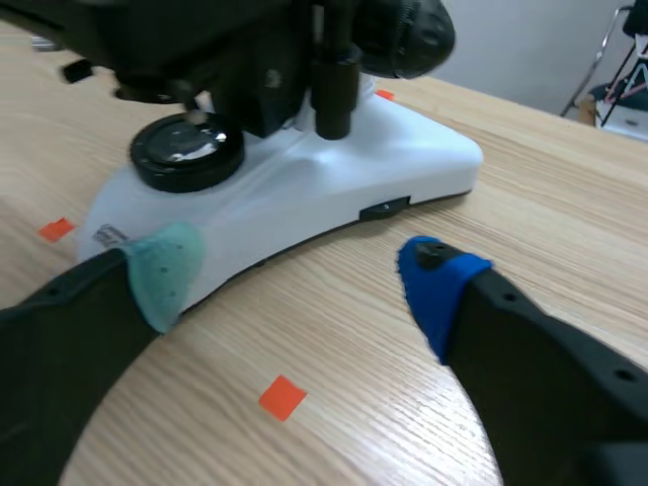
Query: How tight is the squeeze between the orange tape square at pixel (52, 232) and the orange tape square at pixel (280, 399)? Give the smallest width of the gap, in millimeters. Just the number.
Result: 198
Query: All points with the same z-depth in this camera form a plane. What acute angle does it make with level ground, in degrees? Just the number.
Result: 41
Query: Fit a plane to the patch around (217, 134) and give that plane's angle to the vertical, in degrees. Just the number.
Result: 83
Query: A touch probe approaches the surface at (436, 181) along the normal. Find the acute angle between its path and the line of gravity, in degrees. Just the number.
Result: 82
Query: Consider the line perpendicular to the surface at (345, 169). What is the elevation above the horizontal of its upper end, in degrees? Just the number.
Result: 56
